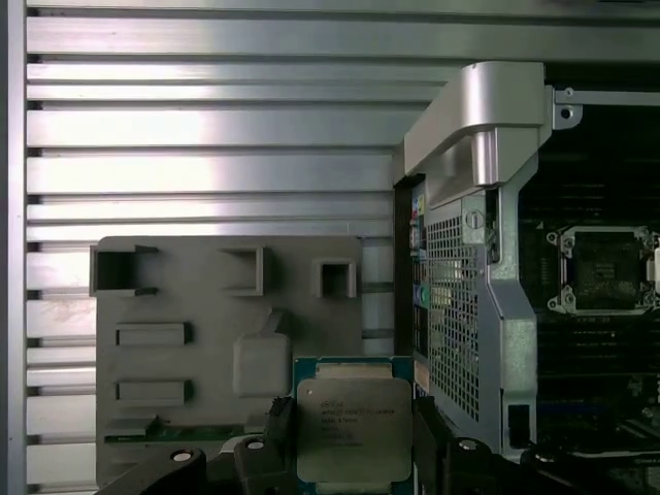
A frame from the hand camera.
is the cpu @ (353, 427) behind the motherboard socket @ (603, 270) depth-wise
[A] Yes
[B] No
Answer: [B]
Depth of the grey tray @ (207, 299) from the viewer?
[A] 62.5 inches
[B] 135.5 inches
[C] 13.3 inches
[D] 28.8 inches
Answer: [C]
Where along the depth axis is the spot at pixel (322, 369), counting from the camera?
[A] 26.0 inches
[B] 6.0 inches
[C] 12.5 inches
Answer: [B]
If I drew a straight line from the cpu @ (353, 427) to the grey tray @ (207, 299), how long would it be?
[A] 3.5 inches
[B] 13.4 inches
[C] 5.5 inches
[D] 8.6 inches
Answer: [D]
